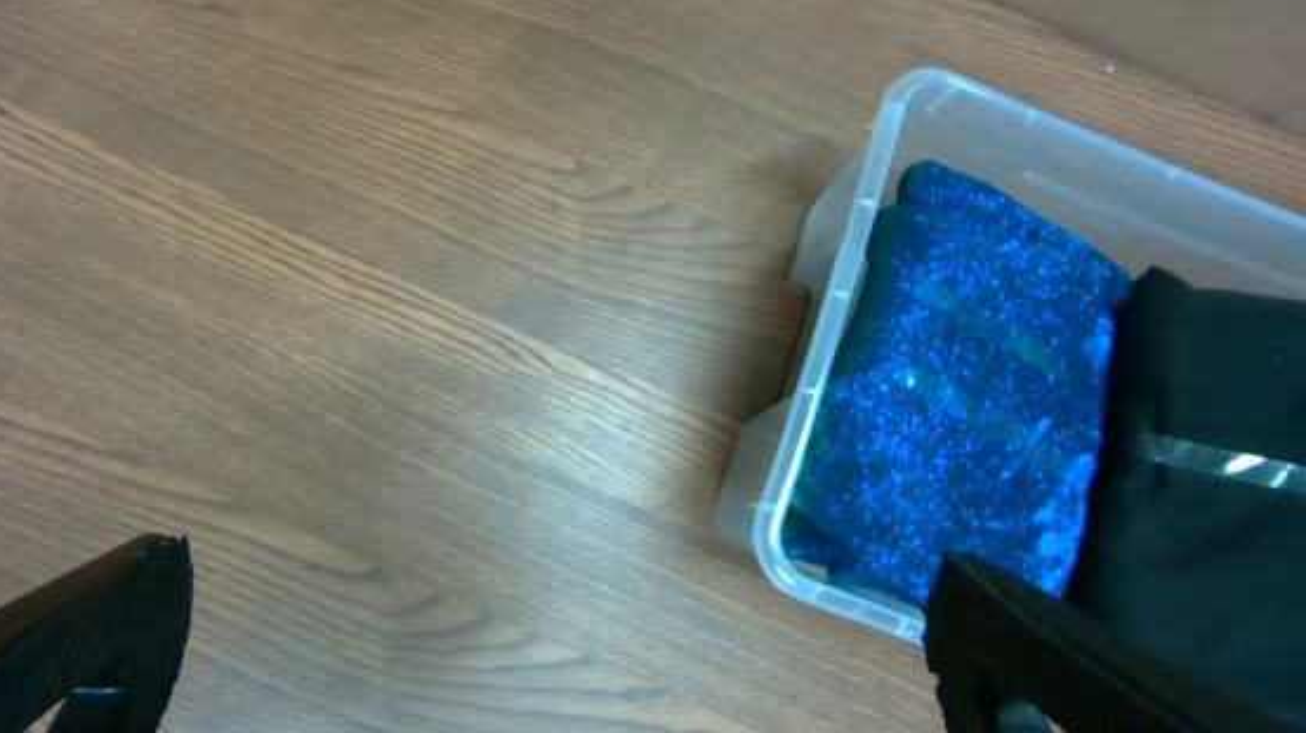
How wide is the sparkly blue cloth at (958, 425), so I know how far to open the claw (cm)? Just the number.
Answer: 13
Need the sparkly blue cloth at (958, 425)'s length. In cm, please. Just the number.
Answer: 21
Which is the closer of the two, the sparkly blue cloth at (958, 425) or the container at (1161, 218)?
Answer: sparkly blue cloth
